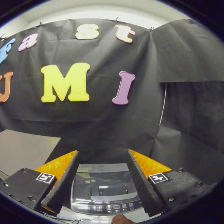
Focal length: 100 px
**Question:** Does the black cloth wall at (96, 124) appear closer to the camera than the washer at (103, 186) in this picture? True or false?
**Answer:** False

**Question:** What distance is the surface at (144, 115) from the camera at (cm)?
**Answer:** 76.9 cm

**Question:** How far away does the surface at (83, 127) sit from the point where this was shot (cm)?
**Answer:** 73.8 cm

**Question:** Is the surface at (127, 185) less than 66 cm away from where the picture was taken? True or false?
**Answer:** True

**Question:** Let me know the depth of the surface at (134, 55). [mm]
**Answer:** 666 mm

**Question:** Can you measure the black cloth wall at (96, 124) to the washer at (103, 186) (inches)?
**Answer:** 20.2 in

